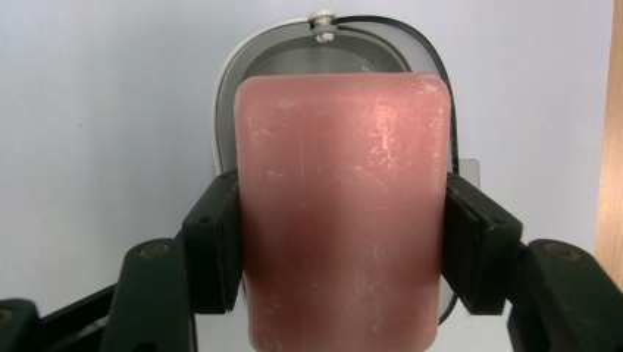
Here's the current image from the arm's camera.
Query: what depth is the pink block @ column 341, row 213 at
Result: 7.6 centimeters
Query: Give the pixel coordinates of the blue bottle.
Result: I can't answer that: there isn't a blue bottle in the photo.
